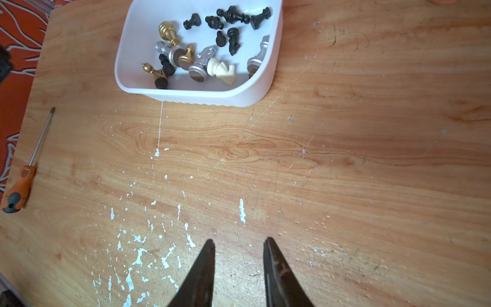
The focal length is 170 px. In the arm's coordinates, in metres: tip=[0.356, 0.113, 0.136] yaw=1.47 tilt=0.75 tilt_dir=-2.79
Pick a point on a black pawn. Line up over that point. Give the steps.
Black pawn: at (256, 19)
Spot straight below the gripper: (279, 214)
Gap right in the picture ≈ -0.019 m
Gap up in the picture ≈ 0.242 m
Picture right, in the arm's axes = (cos(yaw), sin(yaw)) = (cos(1.47), sin(1.47)) = (0.101, 0.995)
Picture up, in the arm's axes = (-sin(yaw), cos(yaw)) = (-0.995, 0.101)
Move = gap right × picture right + gap up × picture up = -0.019 × (0.101, 0.995) + 0.242 × (-0.995, 0.101) = (-0.243, 0.006) m
Goal = tip + move = (0.356, 0.113) + (-0.243, 0.006) = (0.113, 0.119) m
Length of the move = √((-0.243)² + 0.006²) = 0.243 m
Already lined up (within 0.02 m)? 0.243 ≥ 0.02, so no
